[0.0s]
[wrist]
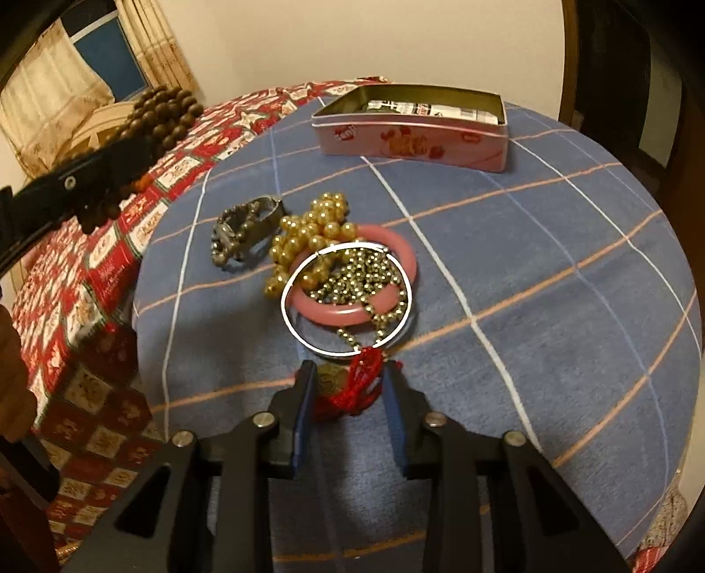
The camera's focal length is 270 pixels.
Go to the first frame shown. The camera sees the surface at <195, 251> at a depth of 21 centimetres.
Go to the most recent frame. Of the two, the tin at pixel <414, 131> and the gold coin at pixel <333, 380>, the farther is the tin.
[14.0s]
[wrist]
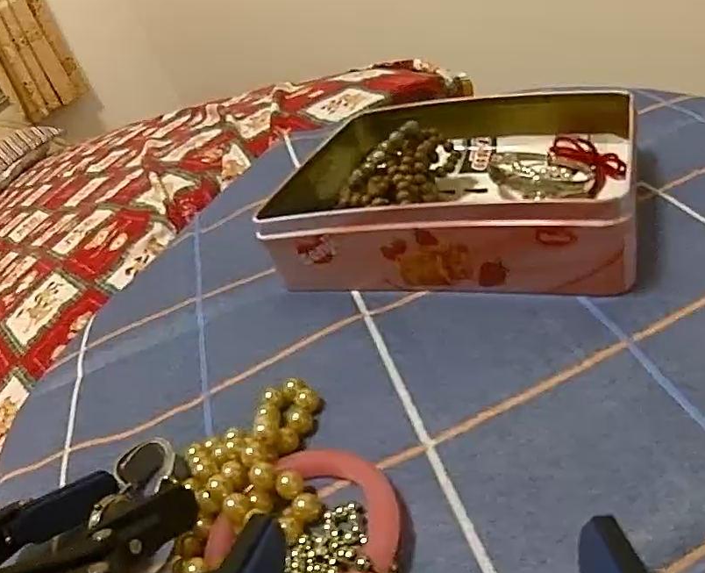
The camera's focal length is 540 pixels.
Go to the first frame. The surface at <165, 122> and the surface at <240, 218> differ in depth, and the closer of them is the surface at <165, 122>.
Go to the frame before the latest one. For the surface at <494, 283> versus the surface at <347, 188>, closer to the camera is the surface at <494, 283>.
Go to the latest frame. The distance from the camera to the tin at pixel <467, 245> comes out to 24 centimetres.
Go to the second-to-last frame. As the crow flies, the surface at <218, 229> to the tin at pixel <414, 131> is 19 centimetres.
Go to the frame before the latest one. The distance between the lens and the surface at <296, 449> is 7 centimetres.
